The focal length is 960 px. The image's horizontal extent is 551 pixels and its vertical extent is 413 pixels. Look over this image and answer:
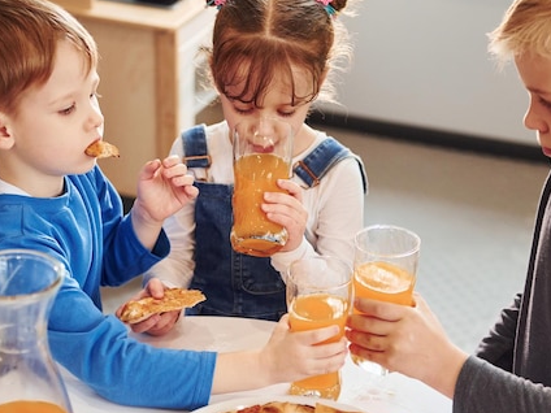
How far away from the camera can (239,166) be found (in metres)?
1.59

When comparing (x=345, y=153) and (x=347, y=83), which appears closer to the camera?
(x=345, y=153)

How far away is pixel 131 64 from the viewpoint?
9.94 feet

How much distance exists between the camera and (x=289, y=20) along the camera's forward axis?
1.79 metres

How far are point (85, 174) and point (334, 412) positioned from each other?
673 mm

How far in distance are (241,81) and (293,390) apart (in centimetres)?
61

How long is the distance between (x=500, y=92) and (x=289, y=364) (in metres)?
2.86

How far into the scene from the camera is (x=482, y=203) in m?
3.79

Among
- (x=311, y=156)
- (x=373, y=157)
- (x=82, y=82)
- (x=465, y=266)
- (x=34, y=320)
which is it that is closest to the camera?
(x=34, y=320)

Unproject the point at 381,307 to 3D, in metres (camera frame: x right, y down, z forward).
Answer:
(0.15, 0.14, 1.38)

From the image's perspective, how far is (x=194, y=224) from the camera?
77.6 inches

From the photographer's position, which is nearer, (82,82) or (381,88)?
(82,82)

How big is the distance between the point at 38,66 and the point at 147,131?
65.3 inches

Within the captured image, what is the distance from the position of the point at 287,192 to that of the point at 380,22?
2566 millimetres

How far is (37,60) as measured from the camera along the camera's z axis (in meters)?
1.47

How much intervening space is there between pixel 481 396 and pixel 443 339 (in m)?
0.10

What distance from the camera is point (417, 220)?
3.64 m

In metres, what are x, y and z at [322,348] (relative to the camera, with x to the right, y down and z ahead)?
(0.07, 0.20, 1.34)

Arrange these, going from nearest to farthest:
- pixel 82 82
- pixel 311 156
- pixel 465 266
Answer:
1. pixel 82 82
2. pixel 311 156
3. pixel 465 266

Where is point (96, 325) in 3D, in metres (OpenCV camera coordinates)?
(-0.26, 0.17, 1.39)

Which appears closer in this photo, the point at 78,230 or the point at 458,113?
the point at 78,230

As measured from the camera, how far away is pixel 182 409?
4.55 ft

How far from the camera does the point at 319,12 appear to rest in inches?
72.3
